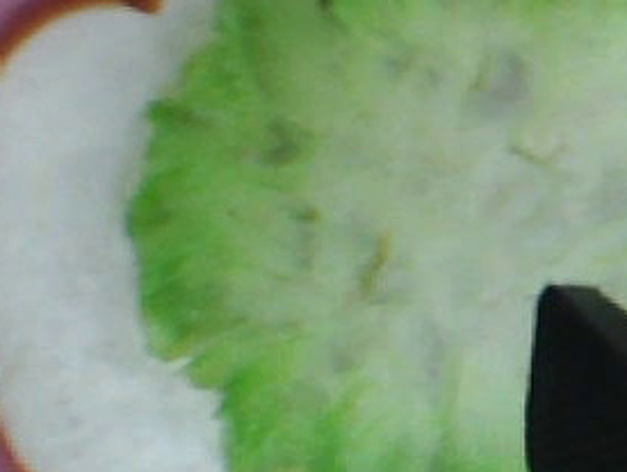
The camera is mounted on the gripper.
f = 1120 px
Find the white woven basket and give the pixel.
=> Not found.
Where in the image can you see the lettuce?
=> <470, 197>
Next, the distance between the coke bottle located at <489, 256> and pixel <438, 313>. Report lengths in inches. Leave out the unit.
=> Not found.
